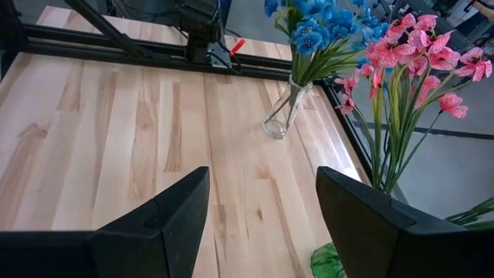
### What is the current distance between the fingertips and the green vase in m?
approximately 0.351 metres

